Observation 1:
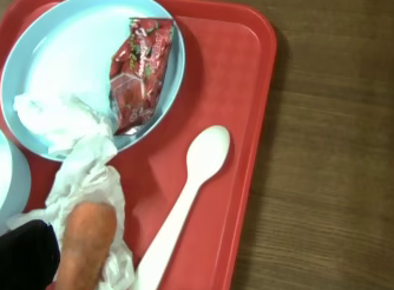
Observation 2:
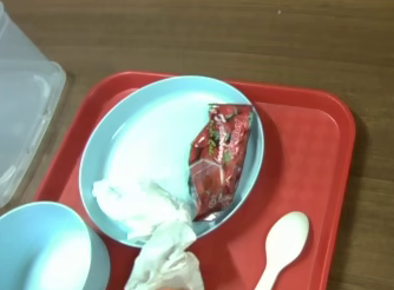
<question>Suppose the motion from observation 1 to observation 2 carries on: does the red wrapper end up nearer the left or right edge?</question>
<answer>right</answer>
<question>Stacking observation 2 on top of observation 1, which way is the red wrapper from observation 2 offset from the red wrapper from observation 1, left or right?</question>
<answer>right</answer>
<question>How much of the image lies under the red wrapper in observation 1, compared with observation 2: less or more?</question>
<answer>more</answer>
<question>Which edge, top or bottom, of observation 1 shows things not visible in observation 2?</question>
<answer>bottom</answer>
